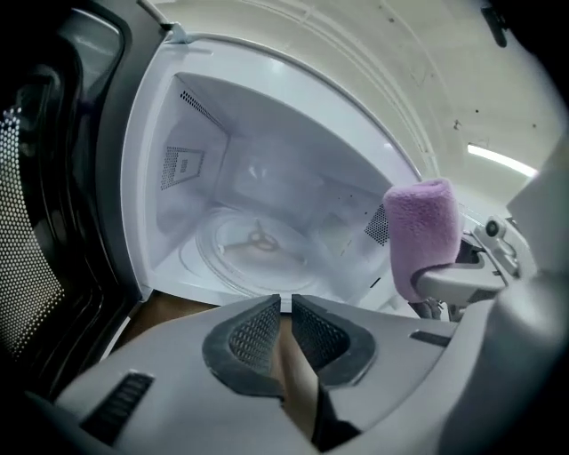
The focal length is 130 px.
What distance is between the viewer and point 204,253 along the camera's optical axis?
167mm

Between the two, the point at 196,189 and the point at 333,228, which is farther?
the point at 333,228

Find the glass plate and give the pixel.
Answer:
[252,250]

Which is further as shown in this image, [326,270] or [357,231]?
[326,270]

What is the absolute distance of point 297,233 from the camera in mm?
379

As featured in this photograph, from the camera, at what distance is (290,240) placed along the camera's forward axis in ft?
1.059

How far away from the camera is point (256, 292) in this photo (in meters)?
0.155

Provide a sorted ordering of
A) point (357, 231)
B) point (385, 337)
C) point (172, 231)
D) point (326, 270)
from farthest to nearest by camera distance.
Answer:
point (326, 270)
point (357, 231)
point (172, 231)
point (385, 337)

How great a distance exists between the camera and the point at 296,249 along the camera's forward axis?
296mm

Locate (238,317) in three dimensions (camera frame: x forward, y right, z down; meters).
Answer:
(0.069, -0.027, 0.052)

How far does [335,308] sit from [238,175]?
0.346 meters

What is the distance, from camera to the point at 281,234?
33.2 cm

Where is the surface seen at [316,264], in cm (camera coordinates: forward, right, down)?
(27.5, 6.9, 7.3)

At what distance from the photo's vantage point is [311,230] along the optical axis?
371 millimetres

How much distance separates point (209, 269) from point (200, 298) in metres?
0.039

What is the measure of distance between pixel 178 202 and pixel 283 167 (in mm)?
248

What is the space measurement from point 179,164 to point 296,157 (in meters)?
0.244

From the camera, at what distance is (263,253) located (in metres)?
0.232
